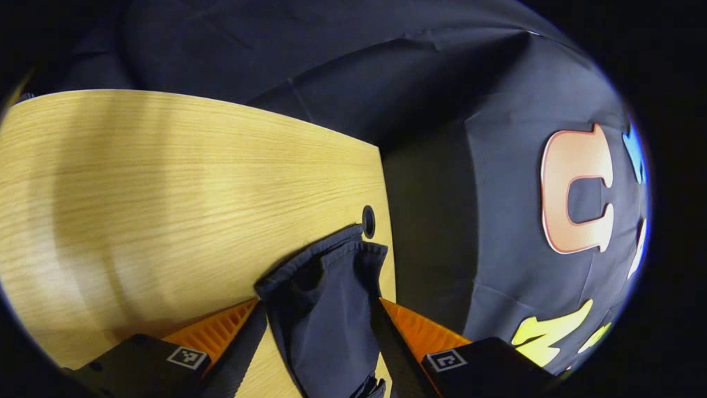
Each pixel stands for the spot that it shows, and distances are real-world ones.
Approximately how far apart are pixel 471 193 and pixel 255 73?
1.796 feet

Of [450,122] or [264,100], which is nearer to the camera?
[450,122]

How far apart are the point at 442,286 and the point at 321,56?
0.616 meters

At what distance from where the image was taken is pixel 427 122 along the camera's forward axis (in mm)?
394

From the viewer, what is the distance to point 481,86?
0.324 meters

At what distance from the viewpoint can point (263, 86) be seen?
1.491 ft

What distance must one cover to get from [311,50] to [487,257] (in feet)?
1.952

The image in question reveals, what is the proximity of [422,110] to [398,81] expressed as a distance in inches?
3.38

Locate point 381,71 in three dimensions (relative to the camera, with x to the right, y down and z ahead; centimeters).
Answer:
(6.7, -29.9, 38.9)

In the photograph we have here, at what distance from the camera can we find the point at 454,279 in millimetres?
407

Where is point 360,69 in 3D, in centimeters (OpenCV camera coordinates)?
(2.5, -31.1, 39.8)

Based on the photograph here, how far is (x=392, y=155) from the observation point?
17.40 inches

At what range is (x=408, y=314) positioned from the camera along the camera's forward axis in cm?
11.3

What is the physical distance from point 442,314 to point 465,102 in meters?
0.511

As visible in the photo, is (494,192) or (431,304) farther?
(431,304)

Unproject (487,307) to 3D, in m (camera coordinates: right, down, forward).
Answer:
(0.313, 0.262, 0.378)

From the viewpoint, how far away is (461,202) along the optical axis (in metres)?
0.387

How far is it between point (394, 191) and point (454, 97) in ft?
0.820

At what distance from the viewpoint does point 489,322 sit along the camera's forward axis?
374 millimetres

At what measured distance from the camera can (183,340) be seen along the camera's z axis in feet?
0.192

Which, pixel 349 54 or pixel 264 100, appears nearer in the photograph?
pixel 349 54
